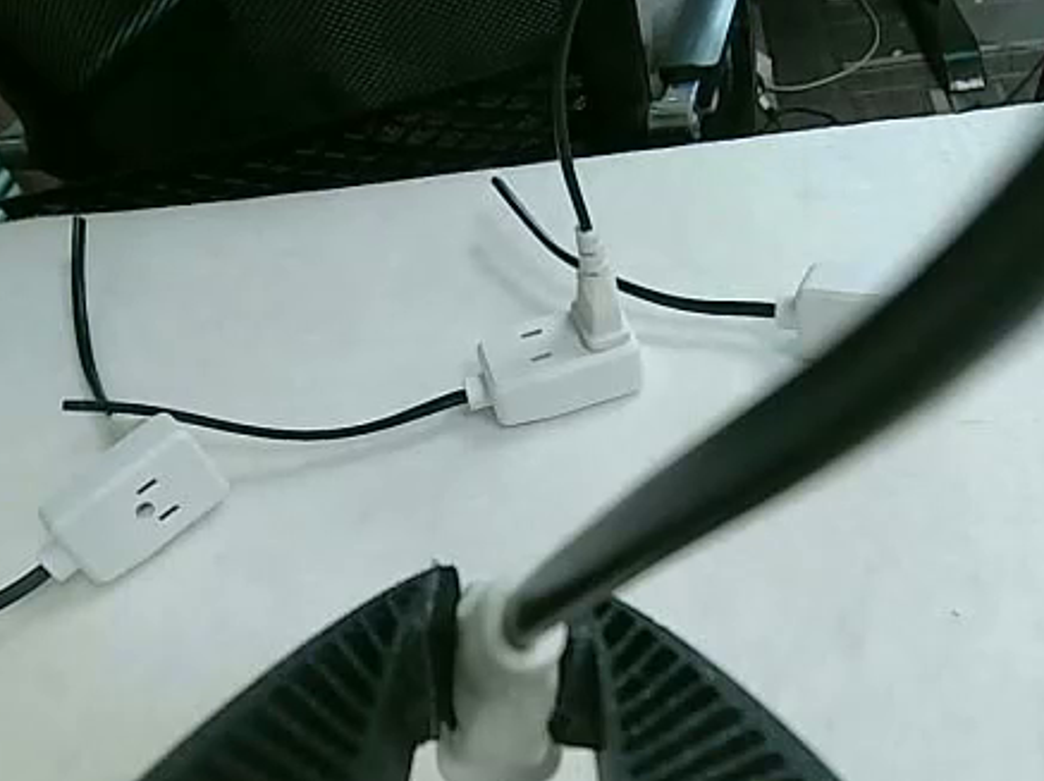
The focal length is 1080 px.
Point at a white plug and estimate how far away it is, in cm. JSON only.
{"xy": [495, 698], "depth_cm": 12.1}
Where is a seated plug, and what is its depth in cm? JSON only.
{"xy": [596, 311], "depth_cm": 30.9}
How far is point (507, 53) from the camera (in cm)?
55.9
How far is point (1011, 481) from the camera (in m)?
0.284
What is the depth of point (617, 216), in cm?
38.2
